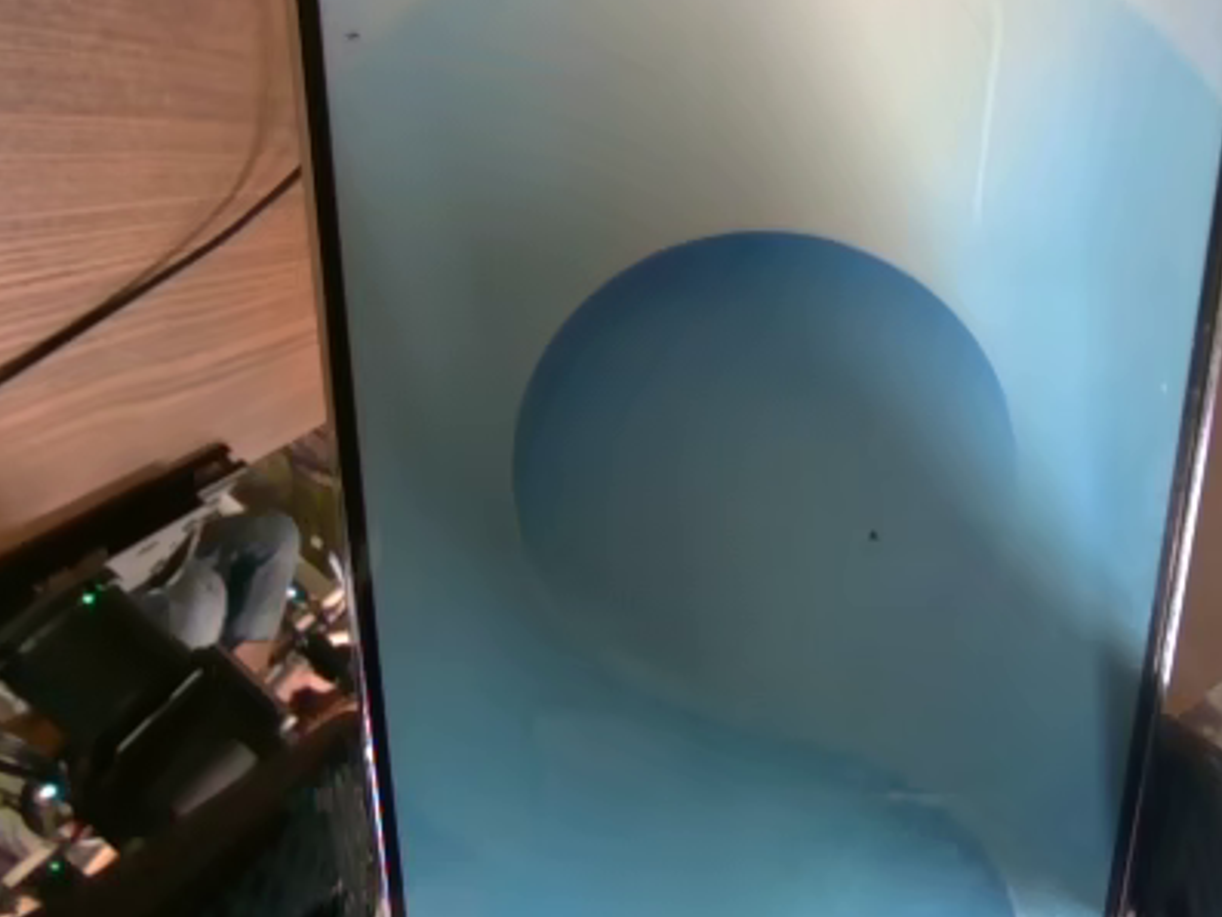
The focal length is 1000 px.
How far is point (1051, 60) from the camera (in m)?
0.070
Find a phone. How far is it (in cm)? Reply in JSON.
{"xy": [777, 124], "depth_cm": 7.1}
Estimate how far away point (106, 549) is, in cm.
49.5
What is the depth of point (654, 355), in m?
0.076
